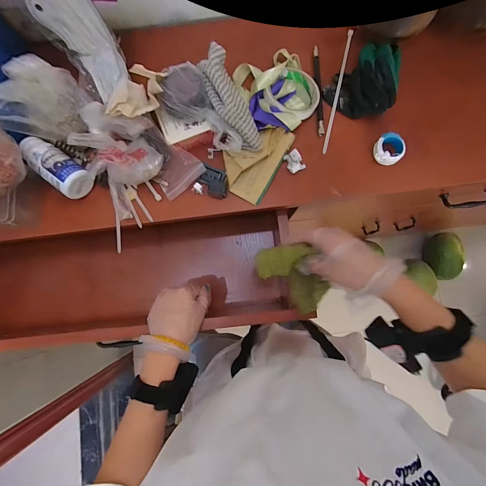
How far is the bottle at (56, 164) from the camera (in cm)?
41.4
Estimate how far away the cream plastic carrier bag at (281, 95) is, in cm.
43.4
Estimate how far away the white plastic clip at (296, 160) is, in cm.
43.2
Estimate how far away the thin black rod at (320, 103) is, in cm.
44.9
